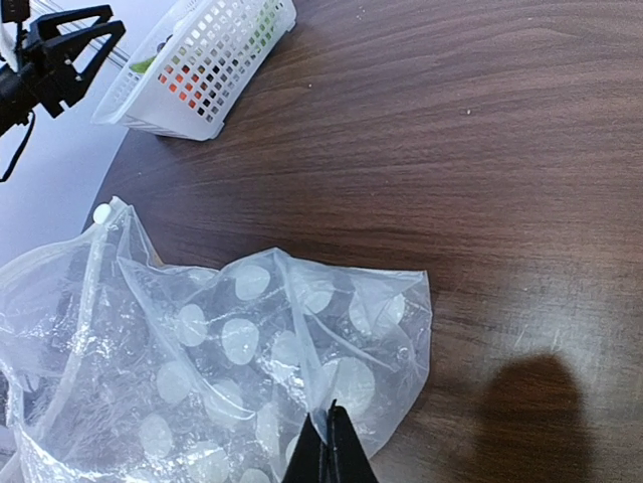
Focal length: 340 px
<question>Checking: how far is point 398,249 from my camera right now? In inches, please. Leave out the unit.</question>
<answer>6.4</answer>
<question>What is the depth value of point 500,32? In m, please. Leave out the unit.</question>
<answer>0.173</answer>
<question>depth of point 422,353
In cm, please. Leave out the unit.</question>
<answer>13.7</answer>
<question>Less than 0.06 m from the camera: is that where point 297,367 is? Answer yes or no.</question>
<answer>No</answer>
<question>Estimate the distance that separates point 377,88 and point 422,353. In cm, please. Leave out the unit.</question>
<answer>17.4</answer>
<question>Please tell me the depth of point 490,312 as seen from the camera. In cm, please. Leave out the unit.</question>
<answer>12.6</answer>
